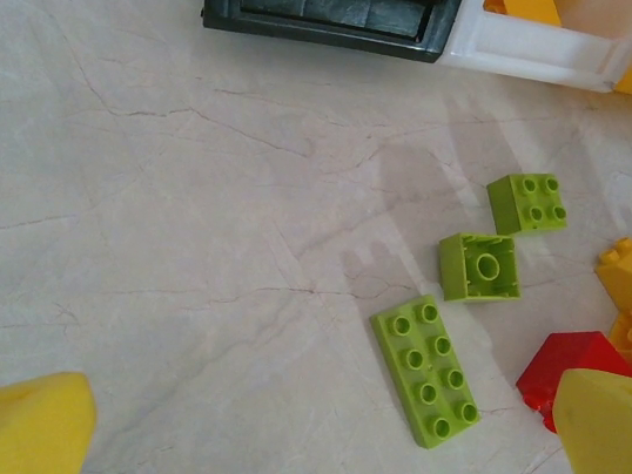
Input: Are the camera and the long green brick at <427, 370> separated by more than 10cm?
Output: yes
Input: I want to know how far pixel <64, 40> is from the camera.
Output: ~20.5cm
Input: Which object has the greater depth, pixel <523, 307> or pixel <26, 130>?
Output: pixel <523, 307>
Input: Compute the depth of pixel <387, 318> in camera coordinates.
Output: ~21.4cm
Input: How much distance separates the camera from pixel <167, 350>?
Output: ~19.0cm
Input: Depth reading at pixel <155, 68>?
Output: ~21.5cm
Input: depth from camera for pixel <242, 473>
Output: ~18.8cm
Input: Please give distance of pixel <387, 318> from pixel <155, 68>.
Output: ~16.0cm
